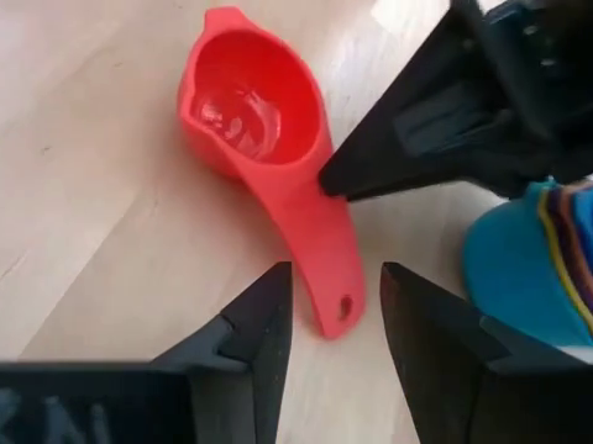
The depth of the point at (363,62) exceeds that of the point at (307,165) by eighty-four millimetres.
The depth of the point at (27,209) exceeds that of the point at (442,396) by sixty millimetres.
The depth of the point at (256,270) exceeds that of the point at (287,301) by seventy-six millimetres.
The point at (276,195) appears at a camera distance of one hundred forty-six millimetres.
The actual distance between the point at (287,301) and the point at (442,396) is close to thirty-six millimetres.
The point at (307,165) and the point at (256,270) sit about forty-seven millimetres from each other.
